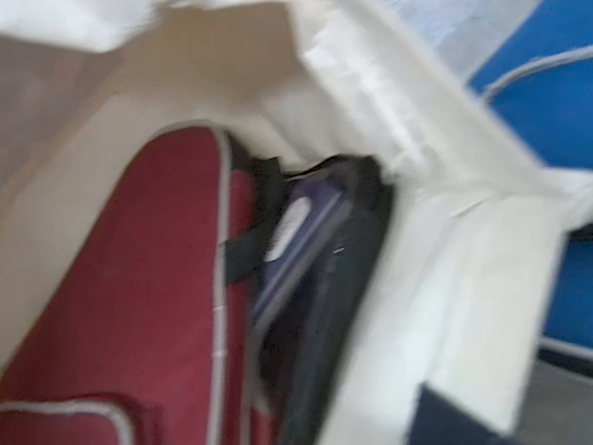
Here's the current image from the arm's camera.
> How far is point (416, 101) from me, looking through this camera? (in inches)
Point (416, 101) sits about 6 in away.
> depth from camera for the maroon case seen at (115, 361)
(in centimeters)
Its depth is about 27 cm.
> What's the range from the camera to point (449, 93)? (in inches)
6 in from the camera.
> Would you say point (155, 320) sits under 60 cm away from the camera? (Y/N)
Y.
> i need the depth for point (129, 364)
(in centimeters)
Somewhere near 27 cm.
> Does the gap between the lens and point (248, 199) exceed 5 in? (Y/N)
Y.
